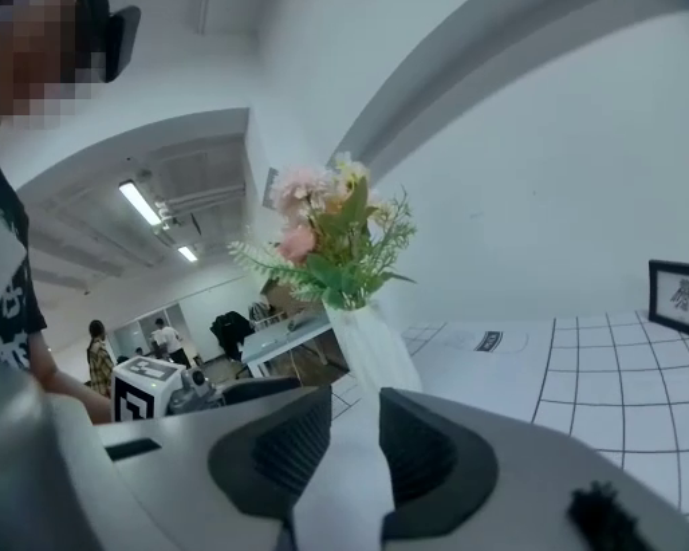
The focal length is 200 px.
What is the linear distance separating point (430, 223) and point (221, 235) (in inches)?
204.45

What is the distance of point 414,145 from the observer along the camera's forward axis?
60.7cm

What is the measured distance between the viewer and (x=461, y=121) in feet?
1.470

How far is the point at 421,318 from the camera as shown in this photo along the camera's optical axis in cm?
85.3

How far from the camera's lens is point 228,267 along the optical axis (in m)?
5.152

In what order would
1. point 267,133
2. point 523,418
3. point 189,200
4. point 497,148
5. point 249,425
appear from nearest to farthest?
point 249,425
point 523,418
point 497,148
point 267,133
point 189,200

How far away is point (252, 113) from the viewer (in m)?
0.935

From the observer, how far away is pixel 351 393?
41.2 cm

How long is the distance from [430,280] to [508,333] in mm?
395

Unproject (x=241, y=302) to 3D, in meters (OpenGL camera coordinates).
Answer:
(-2.746, -0.690, -5.123)

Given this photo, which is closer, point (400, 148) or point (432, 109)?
point (432, 109)

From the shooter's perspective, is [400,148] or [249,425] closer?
[249,425]

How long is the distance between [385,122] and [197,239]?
190.04 inches

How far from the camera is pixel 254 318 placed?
4.156 meters

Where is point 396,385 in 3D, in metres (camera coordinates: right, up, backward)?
(0.054, -0.117, -0.194)

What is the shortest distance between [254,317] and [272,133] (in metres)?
3.948

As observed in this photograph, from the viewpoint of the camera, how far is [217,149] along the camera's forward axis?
2221mm

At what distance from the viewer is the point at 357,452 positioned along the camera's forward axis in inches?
9.58

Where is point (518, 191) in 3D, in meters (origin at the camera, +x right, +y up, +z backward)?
(0.435, 0.223, -0.397)

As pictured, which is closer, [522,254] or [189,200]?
[522,254]

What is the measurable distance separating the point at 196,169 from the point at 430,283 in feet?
10.796

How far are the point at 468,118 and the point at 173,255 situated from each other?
646.0cm

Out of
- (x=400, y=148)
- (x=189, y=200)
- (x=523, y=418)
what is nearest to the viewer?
(x=523, y=418)
